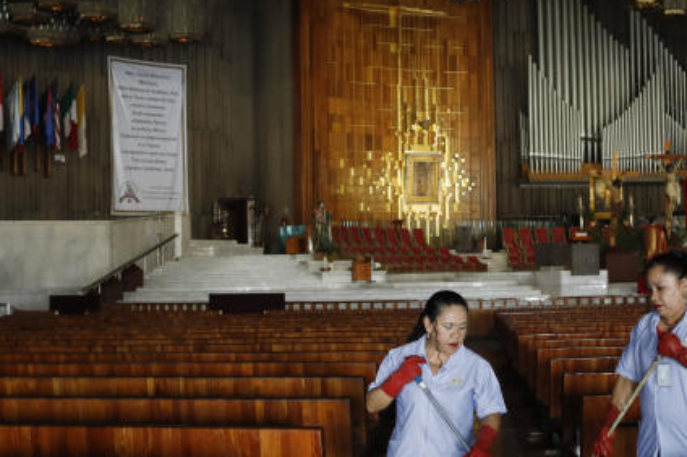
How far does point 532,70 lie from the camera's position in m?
21.4

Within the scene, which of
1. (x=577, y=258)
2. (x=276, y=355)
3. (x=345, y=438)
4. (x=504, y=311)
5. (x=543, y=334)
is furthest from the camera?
(x=577, y=258)

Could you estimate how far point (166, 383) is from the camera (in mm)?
4350

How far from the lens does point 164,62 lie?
19727mm

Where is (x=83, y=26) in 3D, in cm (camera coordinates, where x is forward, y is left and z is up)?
(1762, 448, 350)

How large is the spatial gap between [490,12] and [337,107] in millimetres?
4342

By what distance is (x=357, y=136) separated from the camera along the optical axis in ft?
66.0

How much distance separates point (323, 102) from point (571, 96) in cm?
563

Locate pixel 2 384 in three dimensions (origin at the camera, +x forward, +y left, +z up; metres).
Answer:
(4.41, 1.46, -0.68)

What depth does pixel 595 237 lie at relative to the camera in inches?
651

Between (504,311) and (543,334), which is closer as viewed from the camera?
(543,334)

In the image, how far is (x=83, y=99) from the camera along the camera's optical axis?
18782 mm

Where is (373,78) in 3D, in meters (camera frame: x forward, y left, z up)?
(20.39, -0.64, 3.08)

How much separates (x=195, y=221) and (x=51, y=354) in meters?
14.2

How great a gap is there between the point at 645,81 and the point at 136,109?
11.0 metres

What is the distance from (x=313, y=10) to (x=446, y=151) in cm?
396

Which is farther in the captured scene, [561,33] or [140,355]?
[561,33]

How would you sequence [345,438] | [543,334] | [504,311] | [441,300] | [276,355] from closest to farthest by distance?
[441,300], [345,438], [276,355], [543,334], [504,311]

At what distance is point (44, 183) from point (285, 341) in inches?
510

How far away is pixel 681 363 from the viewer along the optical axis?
269cm

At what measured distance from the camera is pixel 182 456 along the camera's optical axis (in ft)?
10.3

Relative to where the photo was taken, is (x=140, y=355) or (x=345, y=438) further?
(x=140, y=355)

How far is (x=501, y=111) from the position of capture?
21351mm
